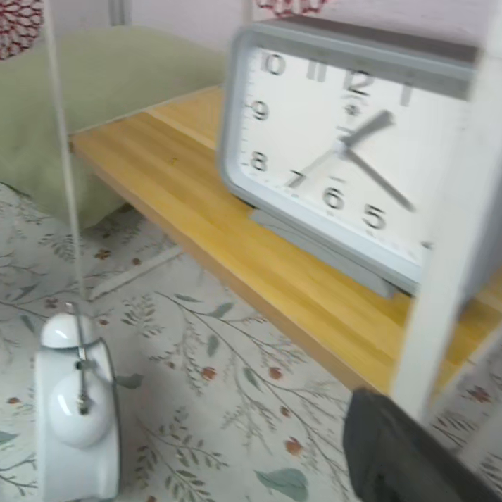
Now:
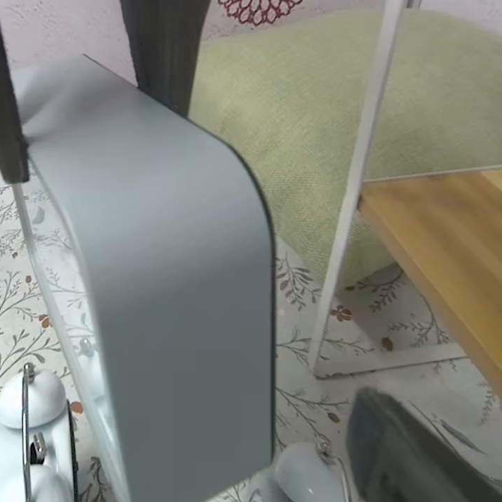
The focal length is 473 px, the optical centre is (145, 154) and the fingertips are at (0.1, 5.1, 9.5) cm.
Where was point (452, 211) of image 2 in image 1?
[127, 136]
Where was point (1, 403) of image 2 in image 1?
out of view
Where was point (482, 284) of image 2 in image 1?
[140, 167]
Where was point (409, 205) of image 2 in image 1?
[101, 140]
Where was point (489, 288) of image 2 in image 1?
[144, 168]
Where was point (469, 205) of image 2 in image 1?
[137, 130]
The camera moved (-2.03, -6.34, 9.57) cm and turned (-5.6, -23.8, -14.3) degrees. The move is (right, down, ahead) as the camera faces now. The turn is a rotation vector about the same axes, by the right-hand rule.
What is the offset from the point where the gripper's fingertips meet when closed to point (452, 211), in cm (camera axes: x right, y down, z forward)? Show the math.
Same point in image 1: (127, 136)
Lens distortion: small
Without the rotation = (127, 136) rotated by (5.6, 23.8, 14.3) degrees = (343, 108)
Disparity in x = 343 - 452 = -109 px
Pixels from centre = 343 - 145 = 198 px
Depth = (focal length × move right - pixels from centre × move ahead) / disparity = (473 × (-2.03) - 198 × 9.57) / (-109) = (-960.19 - 1894.86) / (-109) = -2855.05 / (-109) = 26.2 cm
Right of the camera ≈ 17.1 cm
Down from the camera ≈ 2.9 cm
Offset = (right, down, depth) - fingertips = (17.1, 2.9, 26.2) - (0.1, 5.1, 9.5) = (17.0, -2.2, 16.7) cm
Between the fingers? no
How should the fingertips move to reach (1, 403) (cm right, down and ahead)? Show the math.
Same point in image 1: out of view, so can't triangulate
Depth by eye ≈ 25.0 cm
Right of the camera ≈ -7.7 cm
Down from the camera ≈ 12.3 cm
Offset = (right, down, depth) - fingertips = (-7.7, 12.3, 25.0) - (0.1, 5.1, 9.5) = (-7.8, 7.2, 15.5) cm
Between the fingers? no
